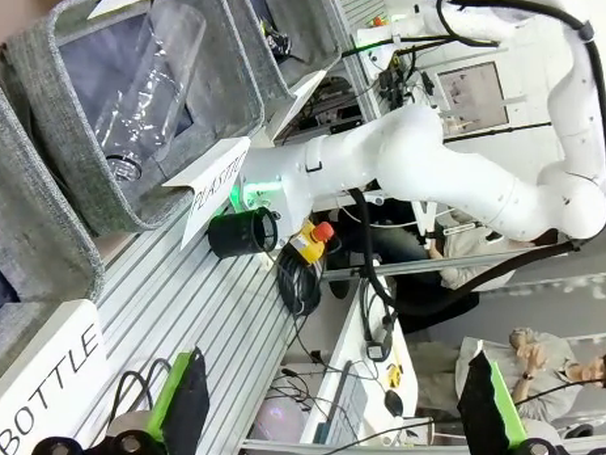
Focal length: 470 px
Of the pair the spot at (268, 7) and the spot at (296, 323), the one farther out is the spot at (296, 323).
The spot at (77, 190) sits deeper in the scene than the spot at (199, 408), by 25 cm.
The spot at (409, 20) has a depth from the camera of 166 cm.
